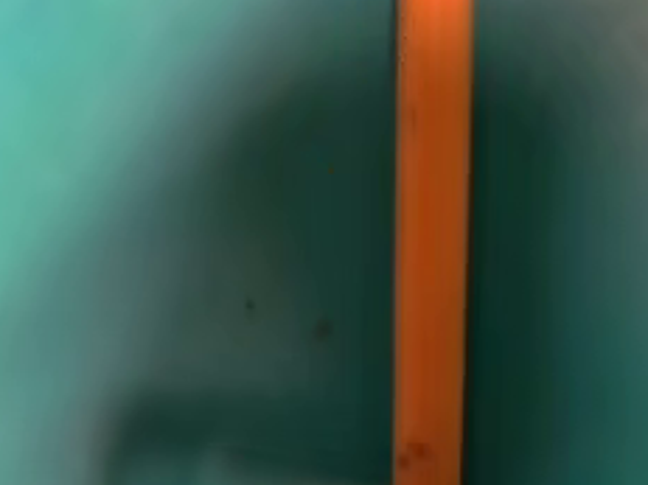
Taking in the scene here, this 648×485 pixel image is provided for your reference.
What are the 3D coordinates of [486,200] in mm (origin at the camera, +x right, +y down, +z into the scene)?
(16, -4, 91)

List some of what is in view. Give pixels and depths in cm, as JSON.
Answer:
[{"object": "wooden stick", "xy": [433, 236], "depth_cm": 9.1}]

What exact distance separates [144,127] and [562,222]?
0.044 meters

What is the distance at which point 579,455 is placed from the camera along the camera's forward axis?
0.301 feet

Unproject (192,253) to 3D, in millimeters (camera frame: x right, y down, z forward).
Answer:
(-14, 1, 98)

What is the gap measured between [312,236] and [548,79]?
2.8cm

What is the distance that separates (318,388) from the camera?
97mm

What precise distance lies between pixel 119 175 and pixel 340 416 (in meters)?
0.035

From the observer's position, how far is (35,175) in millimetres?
101

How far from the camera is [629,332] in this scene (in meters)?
0.090

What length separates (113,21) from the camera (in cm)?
9.7

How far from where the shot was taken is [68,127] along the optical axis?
0.099 m

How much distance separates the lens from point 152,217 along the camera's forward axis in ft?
0.323

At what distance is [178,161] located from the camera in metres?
0.097

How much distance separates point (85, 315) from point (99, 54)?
28 mm
